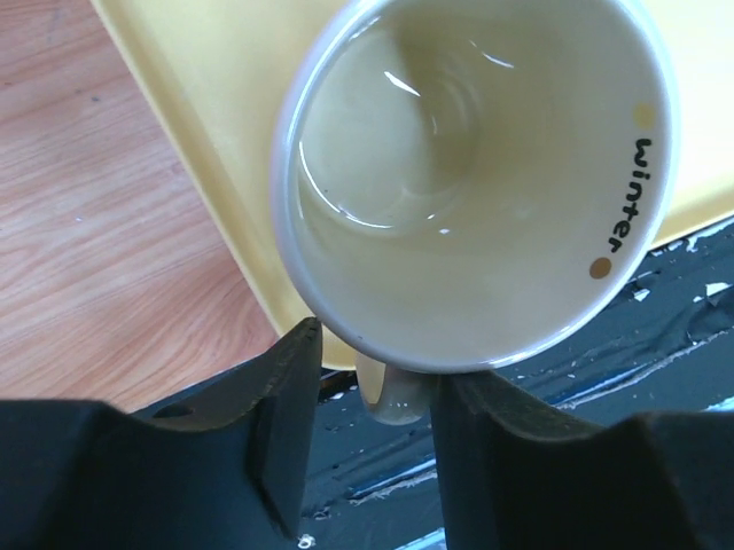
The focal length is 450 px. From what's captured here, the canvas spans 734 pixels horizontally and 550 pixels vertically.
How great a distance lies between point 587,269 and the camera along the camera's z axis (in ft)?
0.339

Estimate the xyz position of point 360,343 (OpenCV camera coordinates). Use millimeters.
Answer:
(-3, 13, 94)

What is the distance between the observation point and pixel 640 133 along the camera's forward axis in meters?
0.094

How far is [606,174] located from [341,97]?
8.9 cm

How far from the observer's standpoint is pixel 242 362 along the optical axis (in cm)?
19.9

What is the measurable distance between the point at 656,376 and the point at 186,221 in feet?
0.821

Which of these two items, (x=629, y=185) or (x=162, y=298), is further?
(x=162, y=298)

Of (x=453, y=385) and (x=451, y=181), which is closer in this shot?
(x=453, y=385)

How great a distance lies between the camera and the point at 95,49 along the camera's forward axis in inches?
5.65

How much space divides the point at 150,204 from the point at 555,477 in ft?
0.536

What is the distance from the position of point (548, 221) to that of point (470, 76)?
0.060 m

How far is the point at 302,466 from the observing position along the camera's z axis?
12.6cm

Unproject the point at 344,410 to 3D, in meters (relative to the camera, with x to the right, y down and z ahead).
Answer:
(-0.014, 0.065, 0.220)

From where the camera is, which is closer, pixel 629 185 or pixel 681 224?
pixel 629 185

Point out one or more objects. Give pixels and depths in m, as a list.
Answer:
- cream glazed cup (459, 172): 0.163 m

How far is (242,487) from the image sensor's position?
0.069m

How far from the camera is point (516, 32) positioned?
112 millimetres

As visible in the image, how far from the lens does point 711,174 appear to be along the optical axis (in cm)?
20.0
